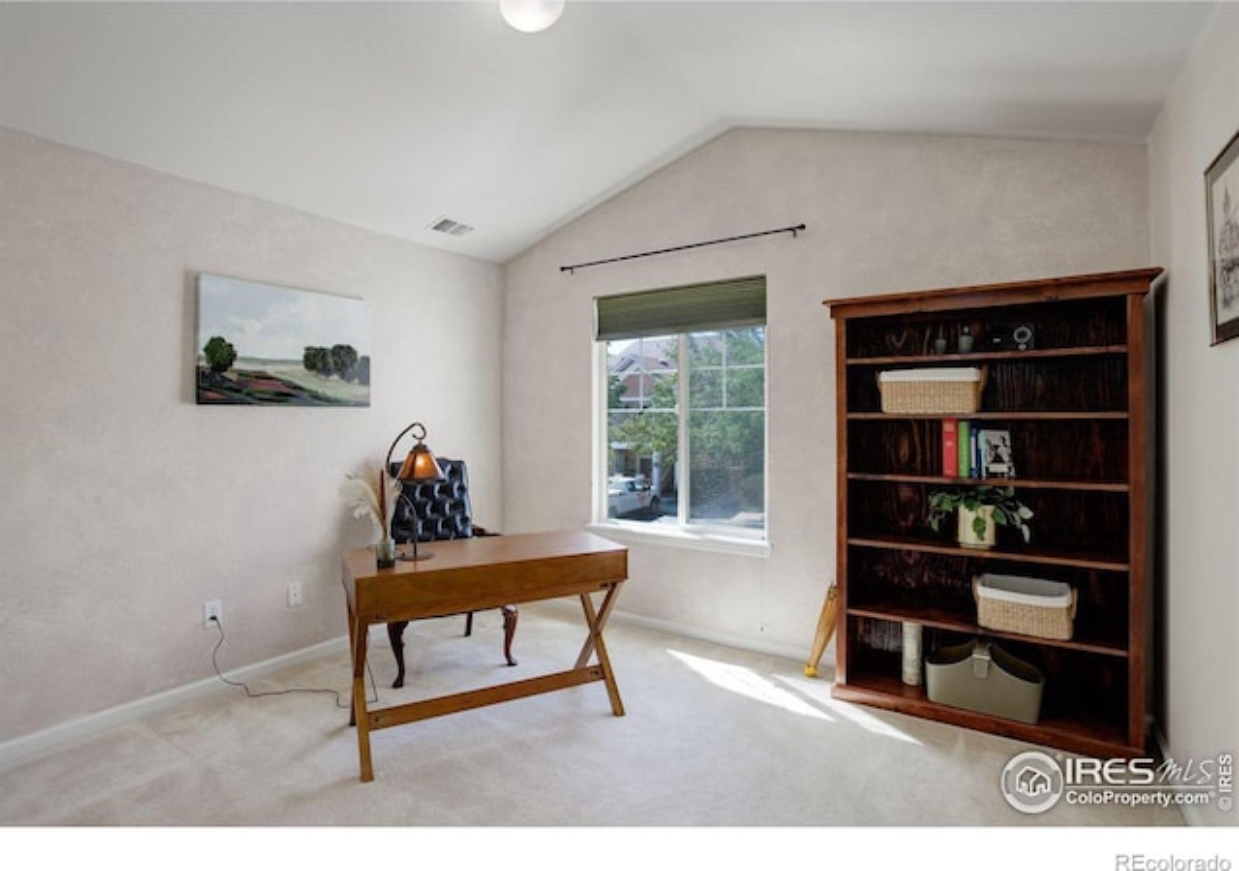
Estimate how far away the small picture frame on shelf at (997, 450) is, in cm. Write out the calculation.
Endpoints: (993, 429), (993, 478)
Physical size ≈ 21.0 cm
Size in the image = 478 - 429 = 49 px
Focal length ≈ 640 px
Depth = focal length * physical size / size in the image = 640 * 21.0 / 49 = 274.3 cm
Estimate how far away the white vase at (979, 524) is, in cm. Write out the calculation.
Endpoints: (979, 505), (979, 549)
Physical size ≈ 18.2 cm
Size in the image = 549 - 505 = 44 px
Depth = focal length * physical size / size in the image = 640 * 18.2 / 44 = 264.7 cm
